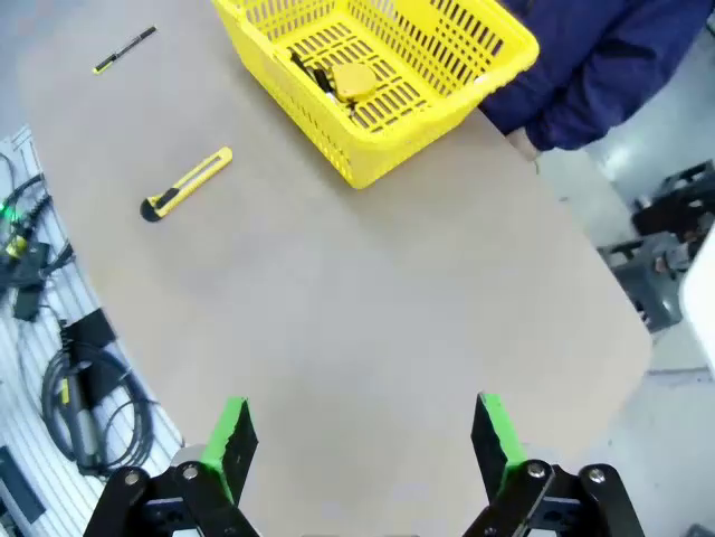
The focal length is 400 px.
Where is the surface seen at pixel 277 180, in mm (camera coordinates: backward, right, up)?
(-509, -104, 127)

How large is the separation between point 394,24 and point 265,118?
23.1 cm

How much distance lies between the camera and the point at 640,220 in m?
1.564

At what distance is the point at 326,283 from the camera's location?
487mm

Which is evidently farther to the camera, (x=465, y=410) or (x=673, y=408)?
(x=673, y=408)

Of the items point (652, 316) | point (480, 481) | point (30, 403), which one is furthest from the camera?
point (652, 316)

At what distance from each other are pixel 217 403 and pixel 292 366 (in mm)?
102

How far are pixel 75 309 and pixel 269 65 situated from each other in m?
0.527

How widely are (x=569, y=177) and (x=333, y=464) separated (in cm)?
167.1

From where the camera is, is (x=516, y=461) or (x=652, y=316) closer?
(x=516, y=461)

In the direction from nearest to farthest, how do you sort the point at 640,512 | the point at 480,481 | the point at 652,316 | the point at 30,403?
the point at 480,481 → the point at 30,403 → the point at 652,316 → the point at 640,512

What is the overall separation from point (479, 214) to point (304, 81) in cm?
30.1

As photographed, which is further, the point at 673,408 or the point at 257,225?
the point at 673,408

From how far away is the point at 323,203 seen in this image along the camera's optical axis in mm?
507

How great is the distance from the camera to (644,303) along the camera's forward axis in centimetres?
114.8

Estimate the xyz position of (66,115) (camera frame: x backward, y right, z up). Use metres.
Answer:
(-0.508, -0.481, 0.269)

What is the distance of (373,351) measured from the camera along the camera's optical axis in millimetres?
475

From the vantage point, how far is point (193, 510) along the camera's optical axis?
0.266ft

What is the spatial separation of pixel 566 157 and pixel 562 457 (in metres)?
1.575

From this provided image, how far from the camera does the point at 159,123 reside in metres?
0.515

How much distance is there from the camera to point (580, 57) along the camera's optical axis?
49.8 centimetres

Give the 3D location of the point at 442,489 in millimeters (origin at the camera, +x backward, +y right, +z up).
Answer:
(-445, 104, -258)

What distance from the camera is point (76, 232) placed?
47.5 centimetres
